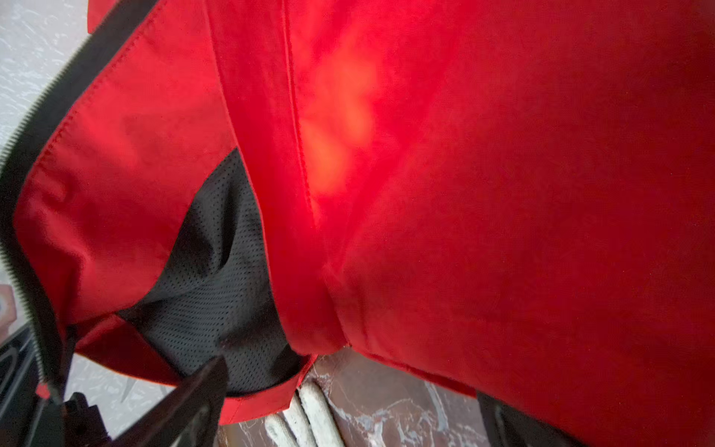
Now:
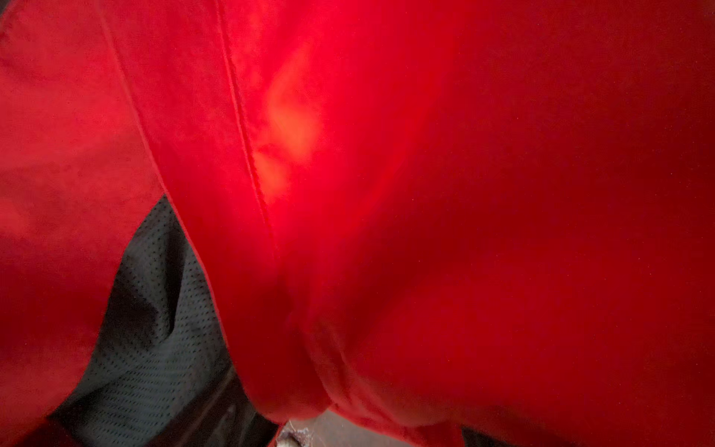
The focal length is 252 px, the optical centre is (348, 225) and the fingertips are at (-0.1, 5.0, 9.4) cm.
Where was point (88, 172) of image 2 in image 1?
[180, 127]
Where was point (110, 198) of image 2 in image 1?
[191, 151]
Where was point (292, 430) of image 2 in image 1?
[315, 376]
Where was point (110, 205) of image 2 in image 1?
[190, 157]
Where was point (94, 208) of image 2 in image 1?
[179, 156]
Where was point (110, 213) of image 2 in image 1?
[189, 163]
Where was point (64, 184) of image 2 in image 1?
[164, 134]
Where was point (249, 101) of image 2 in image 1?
[301, 76]
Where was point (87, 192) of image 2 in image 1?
[177, 143]
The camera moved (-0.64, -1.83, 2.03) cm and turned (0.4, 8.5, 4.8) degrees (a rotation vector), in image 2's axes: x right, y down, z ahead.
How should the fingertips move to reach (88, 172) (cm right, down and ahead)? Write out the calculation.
Same point in image 1: (180, 127)
Lens distortion: small, but non-square pixels can throw off triangulation
Depth by eye ≈ 7.8 cm
Right of the camera = (x − centre x) × depth / focal length = (88 − 348) × 7.8 / 252 = -8.0 cm
Down from the camera = (y − centre y) × depth / focal length = (172 − 225) × 7.8 / 252 = -1.6 cm
From the fingertips = (right, down, depth) − fingertips = (-8.0, -1.6, 7.8) − (-0.1, 5.0, 9.4) = (-7.9, -6.6, -1.6) cm
Would closing now pinch that exact spot? no
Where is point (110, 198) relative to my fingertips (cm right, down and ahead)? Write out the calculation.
Same point in image 1: (191, 151)
Lens distortion: small, but non-square pixels can throw off triangulation
Depth by eye ≈ 8.3 cm
Right of the camera = (x − centre x) × depth / focal length = (110 − 348) × 8.3 / 252 = -7.8 cm
Down from the camera = (y − centre y) × depth / focal length = (198 − 225) × 8.3 / 252 = -0.9 cm
From the fingertips = (right, down, depth) − fingertips = (-7.8, -0.9, 8.3) − (-0.1, 5.0, 9.4) = (-7.7, -5.9, -1.1) cm
Would closing now pinch that exact spot? no
